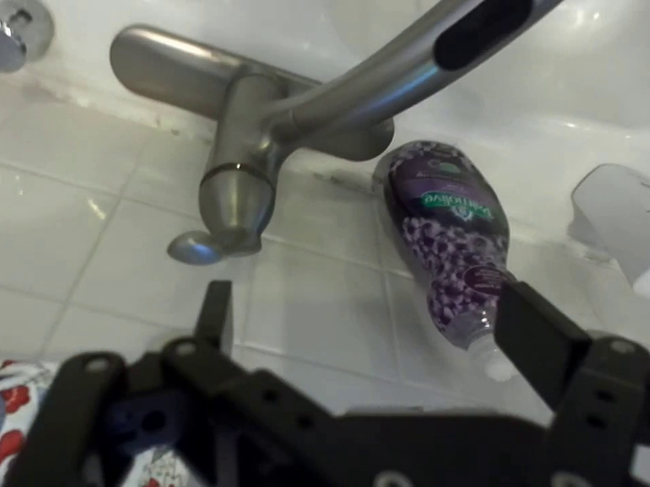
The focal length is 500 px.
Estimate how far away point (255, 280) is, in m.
0.368
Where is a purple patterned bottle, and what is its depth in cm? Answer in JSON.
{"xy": [451, 224], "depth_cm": 37.2}
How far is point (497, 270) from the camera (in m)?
0.336
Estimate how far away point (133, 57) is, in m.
0.420
